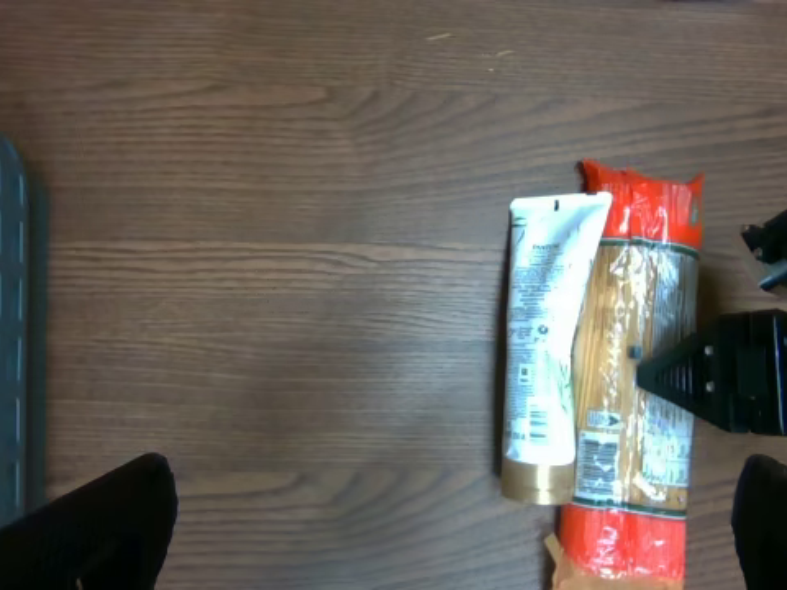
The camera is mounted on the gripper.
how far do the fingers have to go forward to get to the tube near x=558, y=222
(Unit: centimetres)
28.8 cm
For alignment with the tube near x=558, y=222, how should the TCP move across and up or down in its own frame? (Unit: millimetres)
right 78 mm, down 45 mm
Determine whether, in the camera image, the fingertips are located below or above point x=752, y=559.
above
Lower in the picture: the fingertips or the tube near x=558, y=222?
the fingertips
